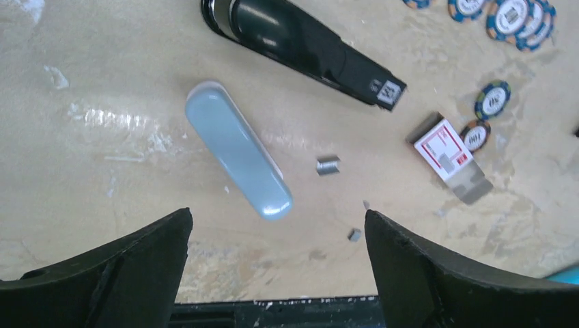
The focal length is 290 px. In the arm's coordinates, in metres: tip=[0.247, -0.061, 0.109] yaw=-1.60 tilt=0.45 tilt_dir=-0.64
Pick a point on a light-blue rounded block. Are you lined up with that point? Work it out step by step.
Light-blue rounded block: pixel (235, 157)
Going straight down, the gripper lands at: (258, 164)
Error right in the image: about -0.015 m
Error up in the image: about 0.006 m
Image right, in the arm's axes = (cos(yaw), sin(yaw)) = (cos(-1.60), sin(-1.60)) = (-0.029, -1.000)
Image up, in the arm's axes = (-sin(yaw), cos(yaw)) = (1.000, -0.029)
Move = error right * image right + error up * image up = -0.015 * (-0.029, -1.000) + 0.006 * (1.000, -0.029) = (0.006, 0.015) m
New position = tip + move = (0.247, -0.061) + (0.006, 0.015) = (0.253, -0.046) m
Distance to move = sqrt(0.006^2 + 0.015^2) = 0.016 m
Lined up (within 0.02 m)? 0.016 < 0.02, so yes
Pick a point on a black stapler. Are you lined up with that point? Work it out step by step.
Black stapler: pixel (306, 48)
Going straight down, the gripper lands at: (258, 164)
Error right in the image: about 0.026 m
Error up in the image: about 0.075 m
Image right, in the arm's axes = (cos(yaw), sin(yaw)) = (cos(-1.60), sin(-1.60)) = (-0.029, -1.000)
Image up, in the arm's axes = (-sin(yaw), cos(yaw)) = (1.000, -0.029)
Move = error right * image right + error up * image up = 0.026 * (-0.029, -1.000) + 0.075 * (1.000, -0.029) = (0.074, -0.028) m
New position = tip + move = (0.247, -0.061) + (0.074, -0.028) = (0.321, -0.089) m
Distance to move = sqrt(0.074^2 + (-0.028)^2) = 0.079 m
Lined up (within 0.02 m)? 0.079 >= 0.02, so no
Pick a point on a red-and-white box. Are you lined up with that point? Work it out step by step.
Red-and-white box: pixel (443, 146)
Going straight down, the gripper lands at: (258, 164)
Error right in the image: about 0.183 m
Error up in the image: about -0.020 m, after correcting for the viewing angle (in raw pixels, the point is above the landing spot)
Image right, in the arm's axes = (cos(yaw), sin(yaw)) = (cos(-1.60), sin(-1.60)) = (-0.029, -1.000)
Image up, in the arm's axes = (-sin(yaw), cos(yaw)) = (1.000, -0.029)
Move = error right * image right + error up * image up = 0.183 * (-0.029, -1.000) + (-0.020) * (1.000, -0.029) = (-0.025, -0.182) m
New position = tip + move = (0.247, -0.061) + (-0.025, -0.182) = (0.222, -0.243) m
Distance to move = sqrt((-0.025)^2 + (-0.182)^2) = 0.184 m
Lined up (within 0.02 m)? 0.184 >= 0.02, so no
